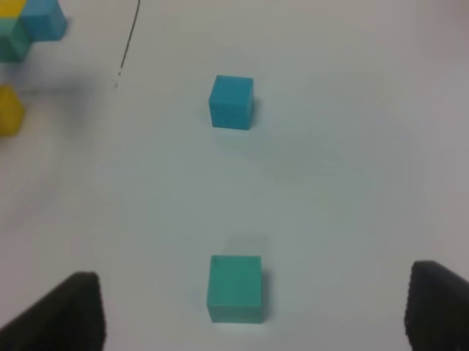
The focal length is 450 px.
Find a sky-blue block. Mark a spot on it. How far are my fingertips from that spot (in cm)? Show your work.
Where the fingertips would meet: at (245, 287), depth: about 12.0 cm
Sky-blue block: at (232, 102), depth: about 42.6 cm
Forward = object depth - fingertip depth = 42.6 - 12.0 = 30.6 cm
Right of the fingertips: about -0.6 cm
Down from the fingertips: about -10.1 cm
Total distance = sqrt(forward^2 + right^2 + down^2) = sqrt(30.6^2 + (-0.6)^2 + (-10.1)^2) = 32.2 cm
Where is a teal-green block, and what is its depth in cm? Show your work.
Pixel: (234, 288)
Opposite edges: (235, 255), (235, 322)
Size in the image = 322 - 255 = 67 px
Real size: about 4.9 cm
Distance from the camera = focal length * real size / size in the image = 450 * 4.9 / 67 = 32.9 cm
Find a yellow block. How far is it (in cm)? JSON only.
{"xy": [9, 110], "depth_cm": 44.3}
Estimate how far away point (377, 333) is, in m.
0.33
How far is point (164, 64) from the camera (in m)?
0.52
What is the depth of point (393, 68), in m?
0.51
